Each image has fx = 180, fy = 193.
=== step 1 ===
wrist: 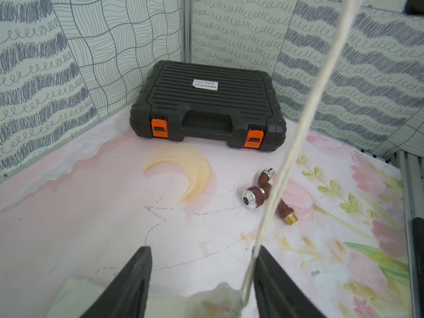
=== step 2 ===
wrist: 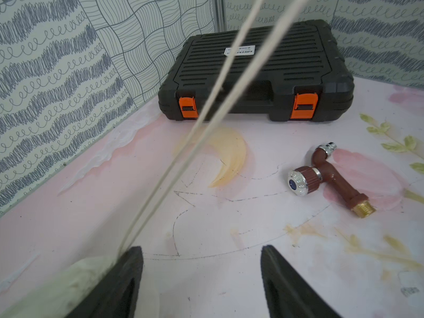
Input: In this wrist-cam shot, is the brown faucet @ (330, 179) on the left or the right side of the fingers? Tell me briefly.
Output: right
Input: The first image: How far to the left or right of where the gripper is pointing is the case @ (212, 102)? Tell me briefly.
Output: 2.7 centimeters right.
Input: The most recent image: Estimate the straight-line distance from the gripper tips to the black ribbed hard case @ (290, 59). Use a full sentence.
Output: The fingertips are 39.4 centimeters from the black ribbed hard case @ (290, 59).
